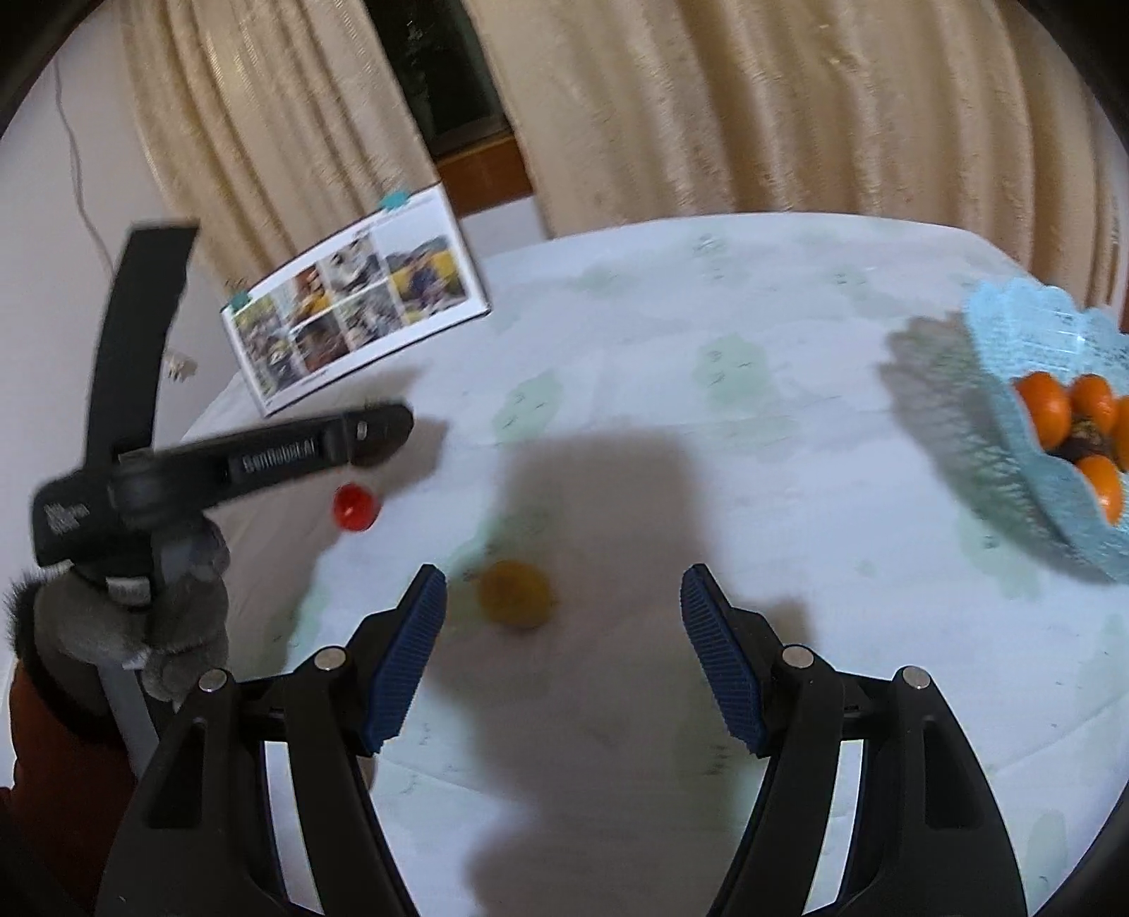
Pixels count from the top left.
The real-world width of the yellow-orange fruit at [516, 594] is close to 3.3 centimetres.
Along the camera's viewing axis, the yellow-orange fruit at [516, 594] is 14.8 centimetres out.
